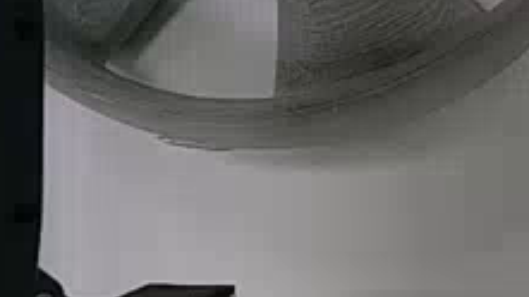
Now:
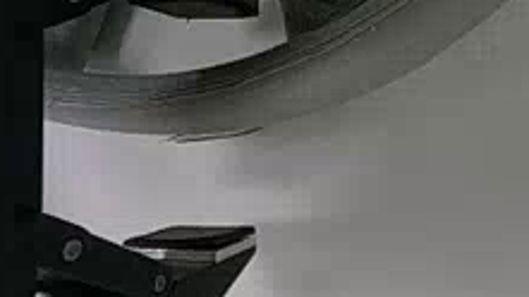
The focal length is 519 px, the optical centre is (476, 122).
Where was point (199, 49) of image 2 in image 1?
[203, 72]
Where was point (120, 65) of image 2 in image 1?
[136, 70]
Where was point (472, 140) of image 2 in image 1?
[390, 200]
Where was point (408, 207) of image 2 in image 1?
[326, 239]
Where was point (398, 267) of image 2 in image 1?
[305, 284]
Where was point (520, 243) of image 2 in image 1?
[404, 289]
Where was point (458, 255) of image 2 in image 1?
[354, 287]
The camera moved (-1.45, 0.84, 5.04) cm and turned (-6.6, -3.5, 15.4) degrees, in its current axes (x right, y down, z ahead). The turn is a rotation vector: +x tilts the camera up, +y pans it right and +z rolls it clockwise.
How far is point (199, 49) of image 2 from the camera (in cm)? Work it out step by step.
Match in image 1: (203, 72)
Lens distortion: small
Without the rotation = (203, 72) rotated by (6.6, 3.5, -15.4) degrees = (228, 83)
Disparity in y = 83 - 49 = 34 px
Pixels from centre = 83 - 122 = -39 px
Depth = (focal length * move down - pixels from centre * move ahead) / disparity = (519 * 0.84 - (-39) * 5.04) / 34 = (435.96 - (-196.56)) / 34 = 632.52 / 34 = 18.6 cm
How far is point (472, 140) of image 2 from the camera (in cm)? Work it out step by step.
Match in image 1: (390, 200)
Lens distortion: small
Without the rotation = (390, 200) rotated by (6.6, 3.5, -15.4) degrees = (438, 155)
Disparity in x = 438 - 472 = -34 px
Pixels from centre = 438 - 476 = -38 px
Depth = (focal length * move right - pixels from centre * move ahead) / disparity = (519 * (-1.45) - (-38) * 5.04) / (-34) = (-752.55 - (-191.52)) / (-34) = -561.03 / (-34) = 16.5 cm
